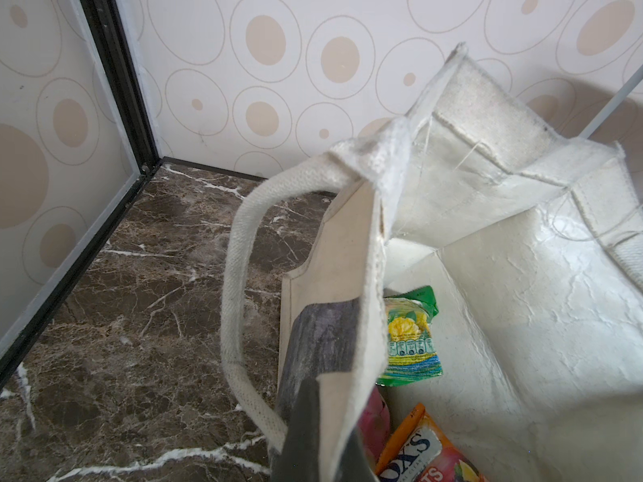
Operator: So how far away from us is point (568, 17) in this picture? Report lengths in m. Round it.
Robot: 0.36
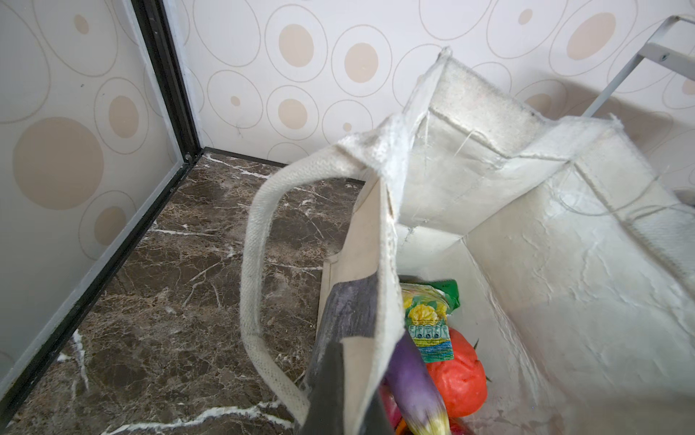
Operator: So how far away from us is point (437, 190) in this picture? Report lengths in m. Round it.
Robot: 0.22
